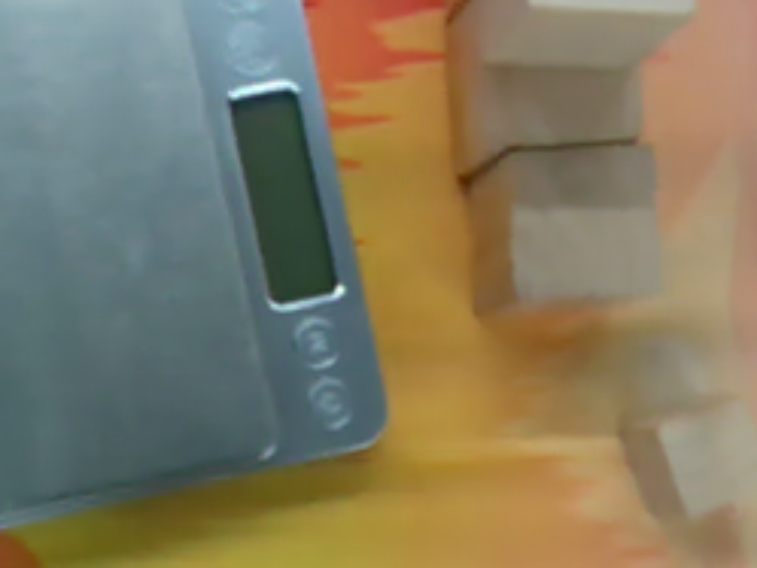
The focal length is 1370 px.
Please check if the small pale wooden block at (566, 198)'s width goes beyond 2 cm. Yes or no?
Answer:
Yes
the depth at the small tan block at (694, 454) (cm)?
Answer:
Approximately 29 cm
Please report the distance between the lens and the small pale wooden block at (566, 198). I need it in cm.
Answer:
Approximately 27 cm
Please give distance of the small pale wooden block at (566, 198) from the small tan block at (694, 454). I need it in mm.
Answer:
Approximately 61 mm
